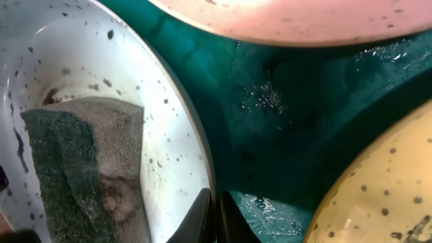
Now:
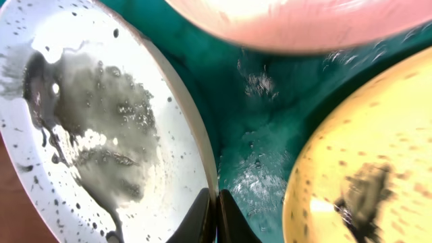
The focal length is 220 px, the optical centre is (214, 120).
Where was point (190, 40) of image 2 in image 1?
[170, 37]
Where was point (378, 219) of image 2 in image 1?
out of view
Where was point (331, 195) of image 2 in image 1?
out of view
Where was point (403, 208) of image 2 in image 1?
out of view
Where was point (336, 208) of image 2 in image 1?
out of view
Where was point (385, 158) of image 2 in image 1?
out of view
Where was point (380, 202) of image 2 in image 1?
out of view
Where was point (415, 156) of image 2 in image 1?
out of view
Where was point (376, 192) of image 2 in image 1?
out of view
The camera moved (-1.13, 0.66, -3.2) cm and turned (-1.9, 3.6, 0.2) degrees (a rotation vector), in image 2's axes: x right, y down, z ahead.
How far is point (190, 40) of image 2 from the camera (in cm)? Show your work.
Same point in image 1: (170, 37)
Lens distortion: small
Without the rotation = (170, 37) rotated by (1.9, -3.6, -0.2) degrees = (154, 27)
Shift in x = 154 − 190 = -36 px
Pixels from centre = 154 − 214 = -60 px
Depth = (focal length × move right − pixels from centre × move ahead) / shift = (220 × (-1.13) − (-60) × (-3.2)) / (-36) = (-248.6 − 192) / (-36) = -440.6 / (-36) = 12.2 cm
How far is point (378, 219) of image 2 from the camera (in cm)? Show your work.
Same point in image 1: out of view, so can't triangulate
Depth by eye ≈ 11.4 cm
